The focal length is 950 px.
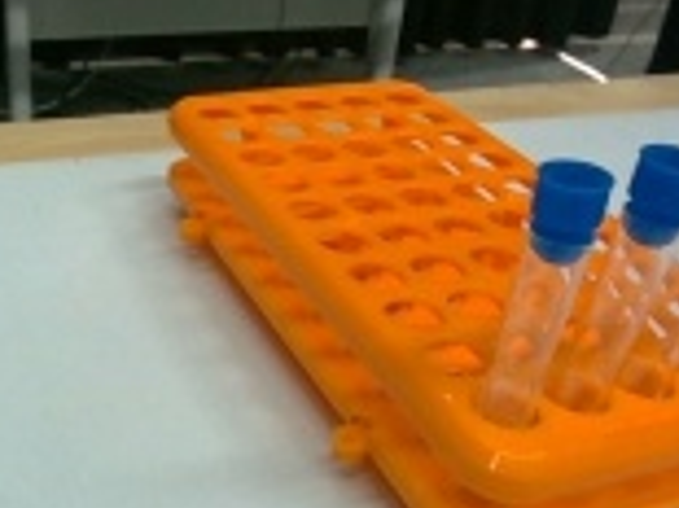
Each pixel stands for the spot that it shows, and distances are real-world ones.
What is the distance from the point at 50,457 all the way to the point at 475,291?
14.1cm

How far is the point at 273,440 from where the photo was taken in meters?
0.302

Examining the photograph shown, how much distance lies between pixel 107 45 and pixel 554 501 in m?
2.119

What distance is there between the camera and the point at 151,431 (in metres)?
0.297

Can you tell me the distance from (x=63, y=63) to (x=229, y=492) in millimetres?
2096

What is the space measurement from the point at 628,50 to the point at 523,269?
275.5 centimetres

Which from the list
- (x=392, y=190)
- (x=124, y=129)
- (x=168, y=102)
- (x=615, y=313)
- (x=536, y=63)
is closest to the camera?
(x=615, y=313)

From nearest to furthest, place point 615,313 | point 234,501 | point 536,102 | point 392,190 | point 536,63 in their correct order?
point 615,313
point 234,501
point 392,190
point 536,102
point 536,63

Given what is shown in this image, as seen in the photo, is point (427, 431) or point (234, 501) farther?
point (234, 501)

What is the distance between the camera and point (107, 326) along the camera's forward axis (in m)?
0.343

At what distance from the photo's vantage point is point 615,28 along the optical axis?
285.8cm

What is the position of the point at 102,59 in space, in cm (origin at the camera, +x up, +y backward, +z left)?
(46.6, -223.4, 56.6)

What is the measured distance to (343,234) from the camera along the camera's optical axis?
32.8 cm

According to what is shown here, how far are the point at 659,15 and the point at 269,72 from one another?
1.224 metres

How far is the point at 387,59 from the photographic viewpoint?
1.978 m

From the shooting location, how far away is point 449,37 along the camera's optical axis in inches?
102.42

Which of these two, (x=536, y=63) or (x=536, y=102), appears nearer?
(x=536, y=102)

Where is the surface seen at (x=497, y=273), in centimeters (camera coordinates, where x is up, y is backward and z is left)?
(-0.7, -31.8, -4.9)

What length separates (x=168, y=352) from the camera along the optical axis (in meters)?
0.335

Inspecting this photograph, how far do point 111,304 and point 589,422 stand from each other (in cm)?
18.1

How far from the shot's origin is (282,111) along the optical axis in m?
0.419

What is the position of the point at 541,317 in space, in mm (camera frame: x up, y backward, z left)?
(-16, -243, -48)
